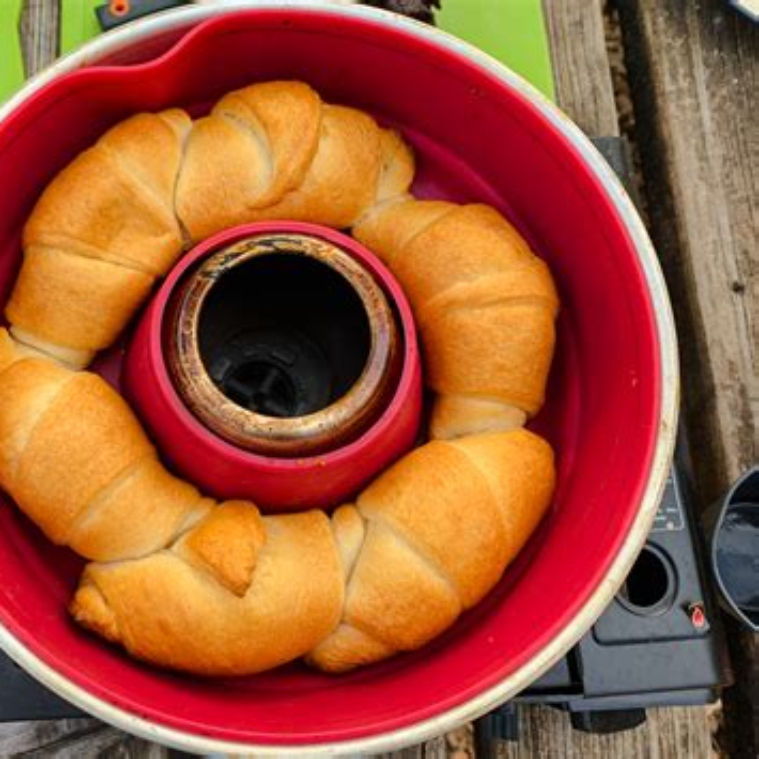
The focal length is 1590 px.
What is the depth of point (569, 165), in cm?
53.2
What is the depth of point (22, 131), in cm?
53.7
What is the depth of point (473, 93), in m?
0.546
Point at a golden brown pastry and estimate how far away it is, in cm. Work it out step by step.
Position in the image: (231, 548)
Endpoints: (107, 133), (424, 642)
Span in pixels = √((424 - 107)² + (642 - 133)²) = 600 px
Physical span ≈ 19.8 cm
Depth = focal length · physical span / span in pixels = 1590 · 19.8 / 600 = 52.5 cm
